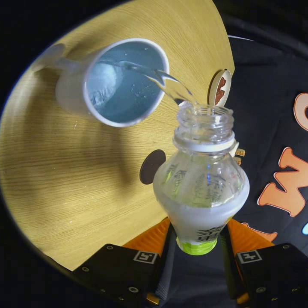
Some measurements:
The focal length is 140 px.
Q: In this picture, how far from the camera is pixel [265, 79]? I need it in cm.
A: Roughly 51.5 centimeters.
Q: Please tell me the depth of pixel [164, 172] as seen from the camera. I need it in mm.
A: Roughly 85 millimeters.
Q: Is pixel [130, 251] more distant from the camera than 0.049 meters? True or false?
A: True.
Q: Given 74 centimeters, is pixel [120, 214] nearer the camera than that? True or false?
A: True.
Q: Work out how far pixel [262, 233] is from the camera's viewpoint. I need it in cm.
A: Roughly 49.4 centimeters.
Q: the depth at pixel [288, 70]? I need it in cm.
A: Roughly 40.5 centimeters.
